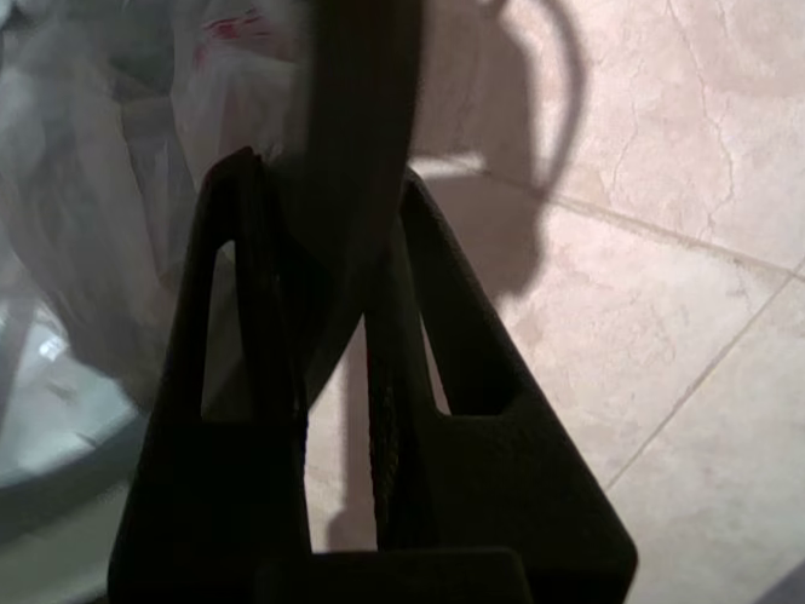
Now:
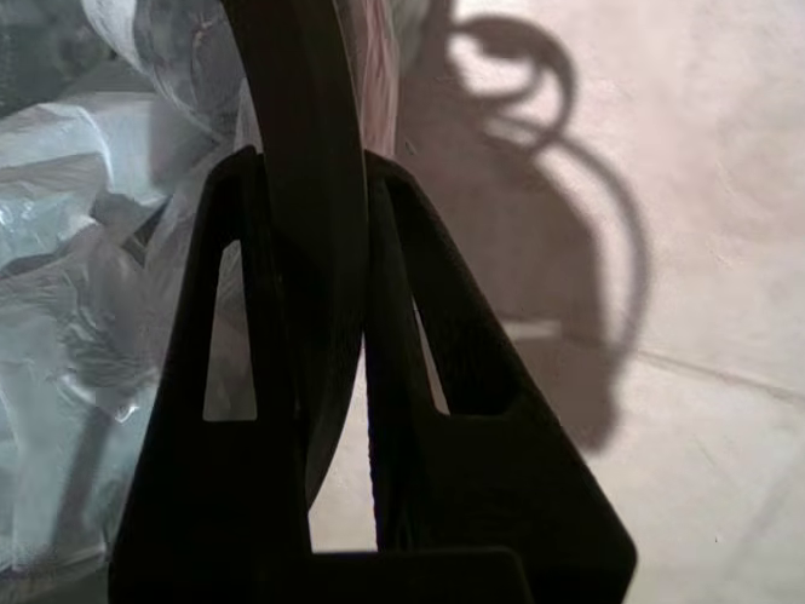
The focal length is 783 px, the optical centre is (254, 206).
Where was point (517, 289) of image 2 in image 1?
[489, 141]
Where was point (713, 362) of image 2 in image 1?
[680, 225]
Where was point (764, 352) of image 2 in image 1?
[732, 217]
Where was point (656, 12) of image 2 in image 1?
out of view
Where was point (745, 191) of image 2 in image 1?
[749, 41]
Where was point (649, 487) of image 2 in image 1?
[593, 350]
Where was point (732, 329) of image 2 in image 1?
[706, 192]
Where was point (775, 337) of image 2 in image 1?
[746, 201]
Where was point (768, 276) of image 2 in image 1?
[753, 136]
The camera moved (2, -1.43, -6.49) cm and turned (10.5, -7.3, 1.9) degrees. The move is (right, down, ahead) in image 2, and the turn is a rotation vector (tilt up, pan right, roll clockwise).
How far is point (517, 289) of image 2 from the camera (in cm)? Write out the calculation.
In image 1: (489, 141)
Lens distortion: small
Corrected for the turn = (489, 141) rotated by (-10.5, 7.3, -1.9) degrees = (603, 276)
Parallax in x = 603 - 517 = 86 px
Pixels from centre = 603 - 254 = 349 px
Depth = (focal length × move right - pixels from centre × move ahead) / parallax = (783 × 2 - 349 × (-6.49)) / 86 = (1566 - (-2265.01)) / 86 = 3831.01 / 86 = 44.5 cm
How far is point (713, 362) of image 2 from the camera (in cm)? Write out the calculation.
In image 1: (680, 225)
Lens distortion: small
Corrected for the turn = (680, 225) rotated by (-10.5, 7.3, -1.9) degrees = (834, 361)
Parallax in x = 834 - 713 = 121 px
Pixels from centre = 834 - 254 = 580 px
Depth = (focal length × move right - pixels from centre × move ahead) / parallax = (783 × 2 - 580 × (-6.49)) / 121 = (1566 - (-3764.2)) / 121 = 5330.2 / 121 = 44.1 cm
